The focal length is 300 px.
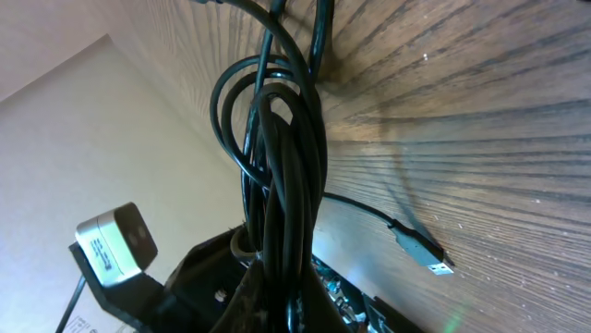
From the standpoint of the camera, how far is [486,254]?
0.449 feet

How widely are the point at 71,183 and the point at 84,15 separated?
0.417 m

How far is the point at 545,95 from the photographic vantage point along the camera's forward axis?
0.220ft

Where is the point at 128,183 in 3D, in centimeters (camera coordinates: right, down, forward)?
(-45.0, 5.1, 81.6)

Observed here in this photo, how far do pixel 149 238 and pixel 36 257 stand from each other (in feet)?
2.587

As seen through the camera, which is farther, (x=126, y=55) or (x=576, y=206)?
(x=126, y=55)

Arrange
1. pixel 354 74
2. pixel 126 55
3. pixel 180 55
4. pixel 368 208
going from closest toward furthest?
pixel 354 74 → pixel 368 208 → pixel 180 55 → pixel 126 55

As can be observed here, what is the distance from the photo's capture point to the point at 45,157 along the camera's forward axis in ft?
2.467

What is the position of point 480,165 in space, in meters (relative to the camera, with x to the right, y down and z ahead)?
(0.062, 0.000, 0.098)

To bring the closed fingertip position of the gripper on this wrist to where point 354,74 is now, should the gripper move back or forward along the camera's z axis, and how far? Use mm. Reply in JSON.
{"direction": "forward", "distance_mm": 18}

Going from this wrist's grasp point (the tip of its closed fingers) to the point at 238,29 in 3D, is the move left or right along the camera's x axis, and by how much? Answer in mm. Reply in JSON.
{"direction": "left", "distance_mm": 29}

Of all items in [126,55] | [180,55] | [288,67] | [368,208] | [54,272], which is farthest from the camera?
[54,272]

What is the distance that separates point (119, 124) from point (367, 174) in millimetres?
821

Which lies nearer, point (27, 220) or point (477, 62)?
point (477, 62)

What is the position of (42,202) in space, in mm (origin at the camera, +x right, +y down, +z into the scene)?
(-636, 95, 754)

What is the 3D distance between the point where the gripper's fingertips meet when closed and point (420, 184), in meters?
0.075

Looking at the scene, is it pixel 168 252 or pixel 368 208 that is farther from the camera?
pixel 168 252

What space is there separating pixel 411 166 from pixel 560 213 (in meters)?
0.052

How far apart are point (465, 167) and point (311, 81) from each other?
6.3cm

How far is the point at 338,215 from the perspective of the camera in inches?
11.28

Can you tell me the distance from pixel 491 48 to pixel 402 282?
277 millimetres

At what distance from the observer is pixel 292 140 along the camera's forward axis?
0.329ft

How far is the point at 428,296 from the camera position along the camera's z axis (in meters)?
0.260

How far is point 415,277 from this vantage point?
249mm

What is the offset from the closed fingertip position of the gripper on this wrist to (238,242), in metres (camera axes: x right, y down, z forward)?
(-0.034, 0.014, 0.092)

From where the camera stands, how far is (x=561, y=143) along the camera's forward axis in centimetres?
7.2

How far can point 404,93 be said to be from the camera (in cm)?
10.1
